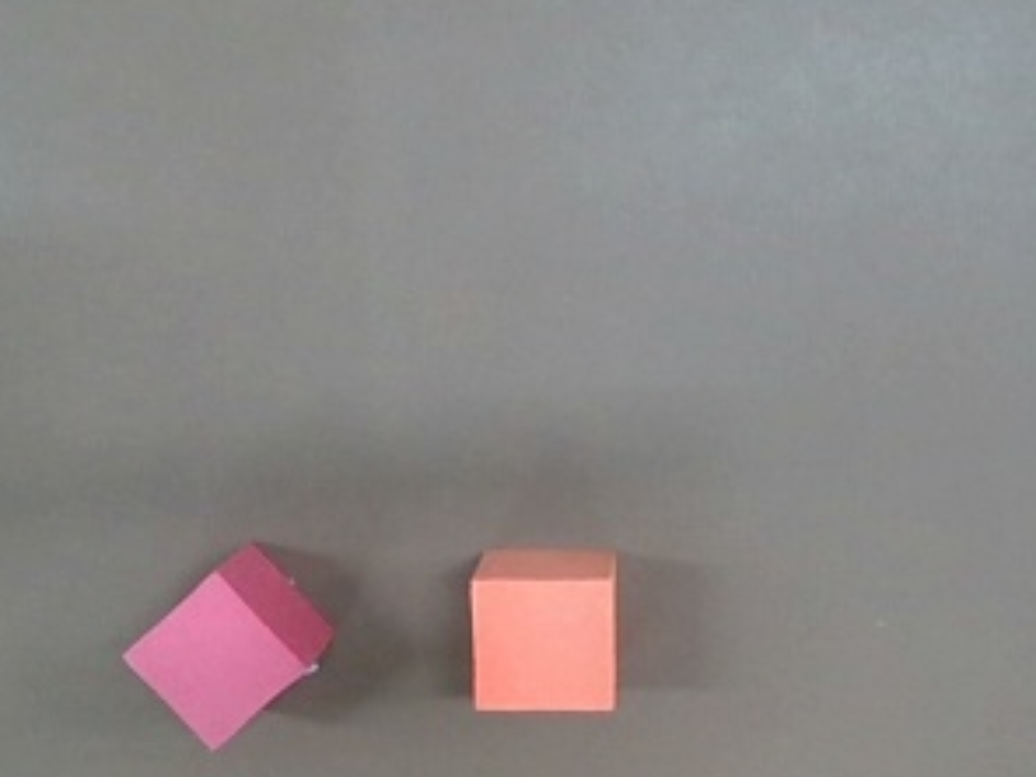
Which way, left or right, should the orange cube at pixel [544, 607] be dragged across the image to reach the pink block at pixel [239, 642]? left
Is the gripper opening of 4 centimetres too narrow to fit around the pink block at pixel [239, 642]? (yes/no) yes
